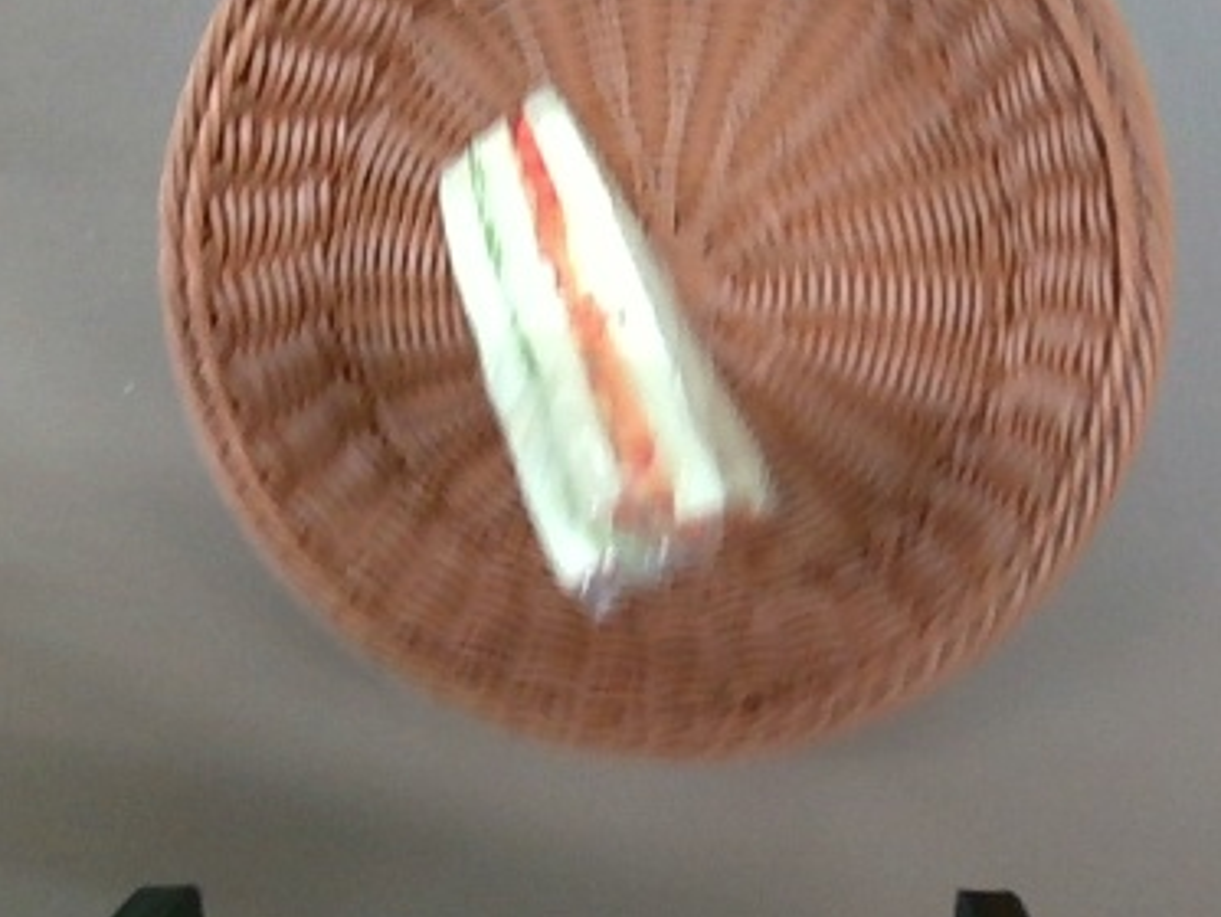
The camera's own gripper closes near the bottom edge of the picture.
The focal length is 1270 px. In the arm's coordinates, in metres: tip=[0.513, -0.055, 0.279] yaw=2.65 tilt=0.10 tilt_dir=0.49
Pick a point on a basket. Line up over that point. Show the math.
Basket: at (839, 50)
Where the gripper would land: (664, 555)
Gap right in the picture ≈ 0.049 m
Gap up in the picture ≈ 0.127 m
Picture right, in the arm's axes = (cos(yaw), sin(yaw)) = (cos(2.65), sin(2.65)) = (-0.882, 0.472)
Picture up, in the arm's axes = (-sin(yaw), cos(yaw)) = (-0.472, -0.882)
Move = gap right × picture right + gap up × picture up = 0.049 × (-0.882, 0.472) + 0.127 × (-0.472, -0.882) = (-0.103, -0.089) m
Target = tip + move = (0.513, -0.055) + (-0.103, -0.089) = (0.410, -0.144) m
Distance to move = √((-0.103)² + (-0.089)²) = 0.136 m
Lined up already (within 0.02 m)? 0.136 ≥ 0.02, so no
